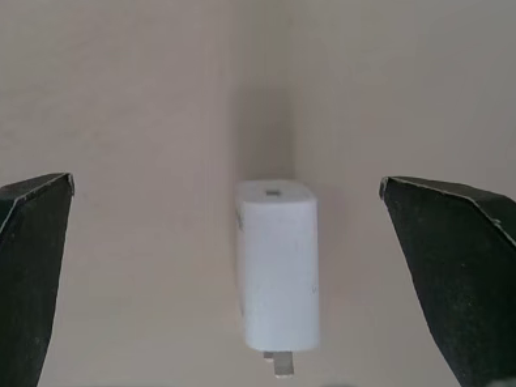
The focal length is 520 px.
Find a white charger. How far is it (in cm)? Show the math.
Position in the image: (278, 269)
Endpoints: (238, 278), (318, 277)
Apparent size = sqrt((318 - 238)**2 + (278 - 277)**2) = 80 px
Actual size ~ 2.5 cm
Depth = focal length * actual size / apparent size = 520 * 2.5 / 80 = 16.2 cm
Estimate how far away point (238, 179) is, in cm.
19.1
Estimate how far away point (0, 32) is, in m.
0.185
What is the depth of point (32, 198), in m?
0.080
